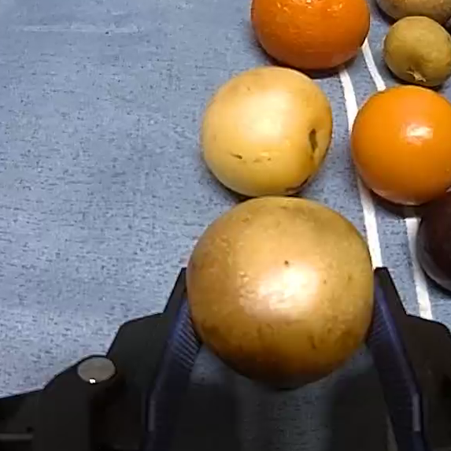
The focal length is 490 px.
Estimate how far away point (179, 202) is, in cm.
14.3
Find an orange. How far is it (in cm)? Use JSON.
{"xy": [310, 20], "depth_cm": 16.1}
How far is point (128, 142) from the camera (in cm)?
15.4
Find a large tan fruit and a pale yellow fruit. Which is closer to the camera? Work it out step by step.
Large tan fruit: at (279, 275), depth ≈ 9.8 cm
Pale yellow fruit: at (266, 123), depth ≈ 12.8 cm
Compare the depths: 9.8 < 12.8
Closer: large tan fruit
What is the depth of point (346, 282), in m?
0.099
